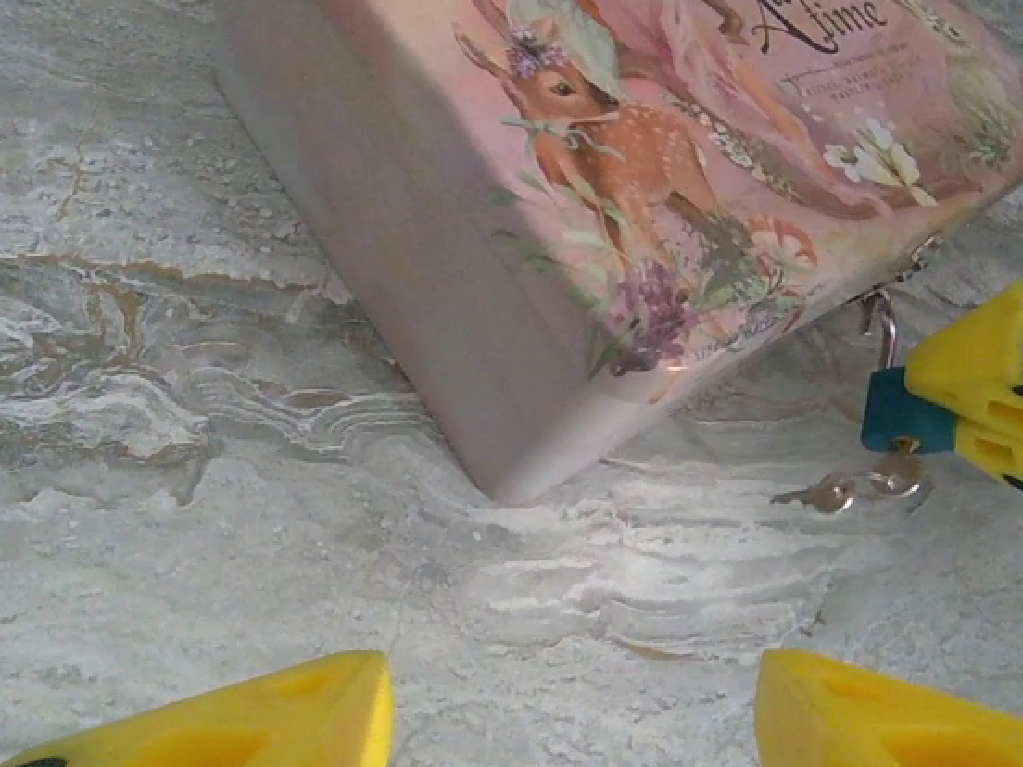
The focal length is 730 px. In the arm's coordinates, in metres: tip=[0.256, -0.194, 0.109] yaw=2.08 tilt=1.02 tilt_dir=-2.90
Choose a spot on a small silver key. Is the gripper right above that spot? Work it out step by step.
Small silver key: at (818, 497)
Where the gripper would land: (412, 751)
Error right in the picture ≈ 0.134 m
Error up in the picture ≈ 0.086 m
Picture right, in the arm's axes = (cos(yaw), sin(yaw)) = (cos(2.08), sin(2.08)) = (-0.487, 0.873)
Picture up, in the arm's axes = (-sin(yaw), cos(yaw)) = (-0.873, -0.487)
Move = error right · picture right + error up · picture up = 0.134 · (-0.487, 0.873) + 0.086 · (-0.873, -0.487) = (-0.140, 0.075) m
Goal = tip + move = (0.256, -0.194) + (-0.140, 0.075) = (0.116, -0.119) m
Length of the move = √((-0.140)² + 0.075²) = 0.159 m
Lined up (within 0.02 m)? 0.159 ≥ 0.02, so no
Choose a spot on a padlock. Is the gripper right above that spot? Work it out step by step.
Padlock: at (886, 423)
Where the gripper would land: (412, 751)
Error right in the picture ≈ 0.118 m
Error up in the picture ≈ 0.086 m
Picture right, in the arm's axes = (cos(yaw), sin(yaw)) = (cos(2.08), sin(2.08)) = (-0.487, 0.873)
Picture up, in the arm's axes = (-sin(yaw), cos(yaw)) = (-0.873, -0.487)
Move = error right · picture right + error up · picture up = 0.118 · (-0.487, 0.873) + 0.086 · (-0.873, -0.487) = (-0.133, 0.061) m
Goal = tip + move = (0.256, -0.194) + (-0.133, 0.061) = (0.123, -0.133) m
Length of the move = √((-0.133)² + 0.061²) = 0.146 m
Lined up (within 0.02 m)? 0.146 ≥ 0.02, so no
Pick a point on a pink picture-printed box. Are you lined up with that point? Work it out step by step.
Pink picture-printed box: at (610, 178)
Where the gripper would land: (412, 751)
Error right in the picture ≈ 0.011 m
Error up in the picture ≈ 0.102 m
Picture right, in the arm's axes = (cos(yaw), sin(yaw)) = (cos(2.08), sin(2.08)) = (-0.487, 0.873)
Picture up, in the arm's axes = (-sin(yaw), cos(yaw)) = (-0.873, -0.487)
Move = error right · picture right + error up · picture up = 0.011 · (-0.487, 0.873) + 0.102 · (-0.873, -0.487) = (-0.094, -0.040) m
Goal = tip + move = (0.256, -0.194) + (-0.094, -0.040) = (0.162, -0.234) m
Length of the move = √((-0.094)² + (-0.040)²) = 0.102 m
Lined up (within 0.02 m)? 0.102 ≥ 0.02, so no
